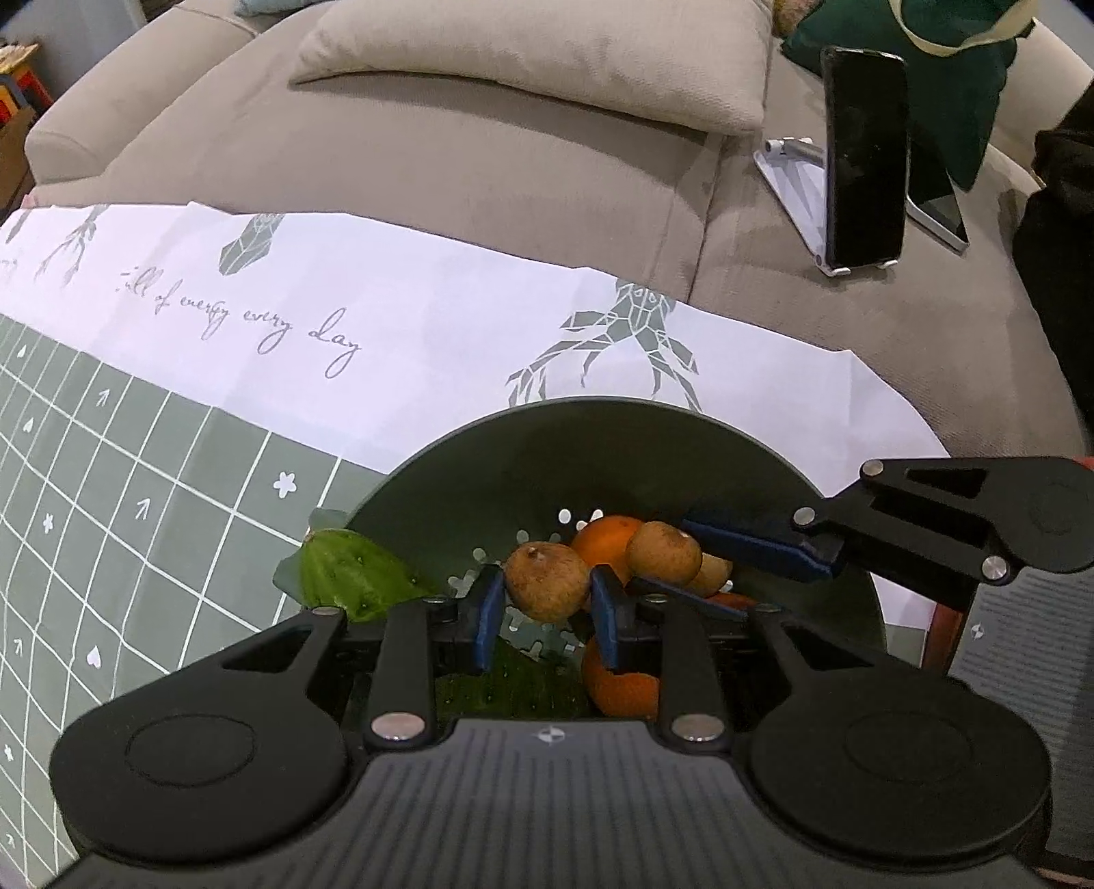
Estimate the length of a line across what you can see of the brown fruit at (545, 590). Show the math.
Real size ~ 2.4 cm
Opposite edges: (542, 622), (550, 542)
Size in pixels = sqrt((550 - 542)**2 + (622 - 542)**2) = 80 px
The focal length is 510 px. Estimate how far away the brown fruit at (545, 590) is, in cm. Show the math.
Distance from the camera = focal length * real size / size in pixels = 510 * 2.4 / 80 = 15.3 cm
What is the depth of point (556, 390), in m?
0.260
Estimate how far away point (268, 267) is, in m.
0.289
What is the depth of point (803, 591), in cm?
17.4
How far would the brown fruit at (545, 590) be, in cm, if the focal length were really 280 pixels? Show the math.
Distance from the camera = focal length * real size / size in pixels = 280 * 2.4 / 80 = 8.4 cm
